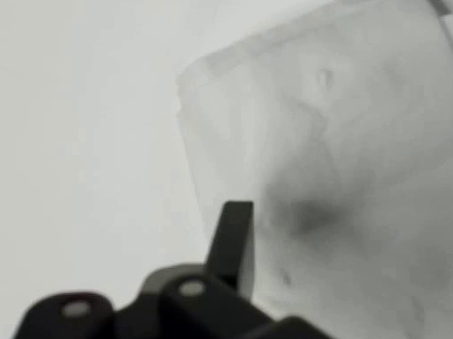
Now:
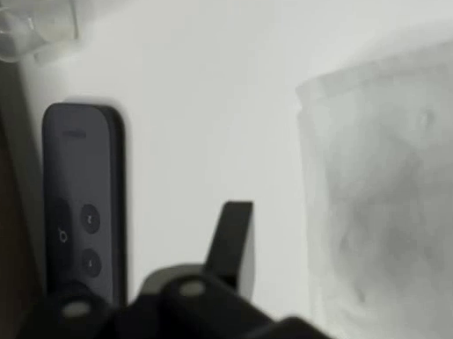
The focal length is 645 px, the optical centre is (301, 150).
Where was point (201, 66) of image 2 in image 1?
out of view
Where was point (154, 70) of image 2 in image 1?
out of view
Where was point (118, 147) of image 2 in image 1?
out of view
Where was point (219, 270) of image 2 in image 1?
on the gripper
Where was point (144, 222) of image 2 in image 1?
out of view
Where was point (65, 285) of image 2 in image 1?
out of view
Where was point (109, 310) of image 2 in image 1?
on the gripper
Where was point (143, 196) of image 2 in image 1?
out of view
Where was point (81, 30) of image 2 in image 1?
out of view
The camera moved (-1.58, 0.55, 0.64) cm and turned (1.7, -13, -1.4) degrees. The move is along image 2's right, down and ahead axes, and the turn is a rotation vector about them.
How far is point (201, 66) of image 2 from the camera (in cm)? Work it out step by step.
Same point in image 1: out of view, so can't triangulate
Depth by eye ≈ 25.0 cm
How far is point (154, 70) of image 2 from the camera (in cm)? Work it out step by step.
Same point in image 1: out of view, so can't triangulate
Depth by eye ≈ 26.4 cm
